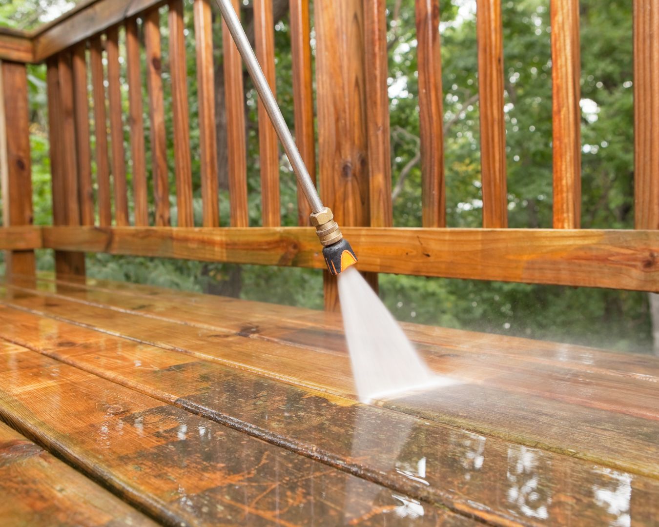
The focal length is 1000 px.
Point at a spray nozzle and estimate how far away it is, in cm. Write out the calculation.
Pixel: (333, 242)
Edges: (319, 210), (344, 270)
Apparent size = sqrt((344 - 319)**2 + (270 - 210)**2) = 65 px
True size ~ 7.0 cm
Depth = focal length * true size / apparent size = 1000 * 7.0 / 65 = 107.7 cm
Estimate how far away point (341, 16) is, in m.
1.388
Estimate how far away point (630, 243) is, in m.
1.139
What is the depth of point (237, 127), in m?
1.569
